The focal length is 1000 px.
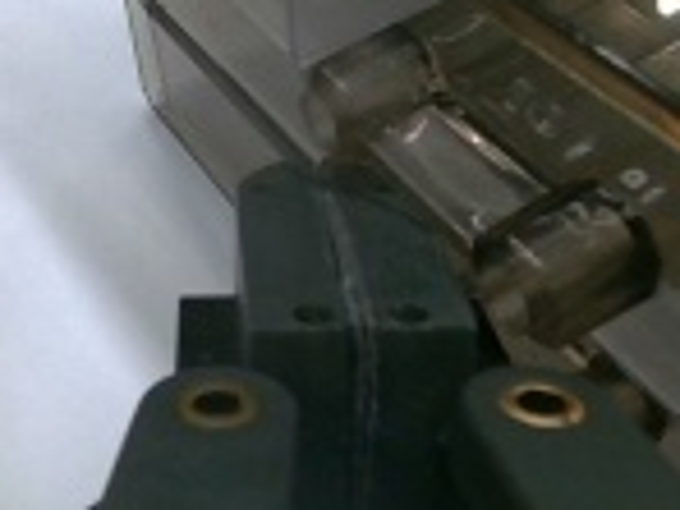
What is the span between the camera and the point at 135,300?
18.9 cm

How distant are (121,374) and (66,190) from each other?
0.05 metres

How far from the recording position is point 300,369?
7.9 cm

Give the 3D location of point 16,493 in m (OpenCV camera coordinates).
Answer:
(-0.054, 0.040, 0.164)

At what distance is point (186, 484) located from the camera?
0.206 feet

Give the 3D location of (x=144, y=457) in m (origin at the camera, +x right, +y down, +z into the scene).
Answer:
(-0.013, 0.013, 0.065)

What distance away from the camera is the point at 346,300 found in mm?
81

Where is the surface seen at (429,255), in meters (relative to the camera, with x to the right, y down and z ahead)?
(0.007, 0.000, 0.086)

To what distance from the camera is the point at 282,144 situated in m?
0.16

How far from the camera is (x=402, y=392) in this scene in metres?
0.08

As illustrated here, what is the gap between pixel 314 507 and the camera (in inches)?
3.14

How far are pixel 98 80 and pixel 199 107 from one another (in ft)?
0.16

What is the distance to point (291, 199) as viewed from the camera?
3.86 inches

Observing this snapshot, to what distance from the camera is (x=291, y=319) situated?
0.08 meters
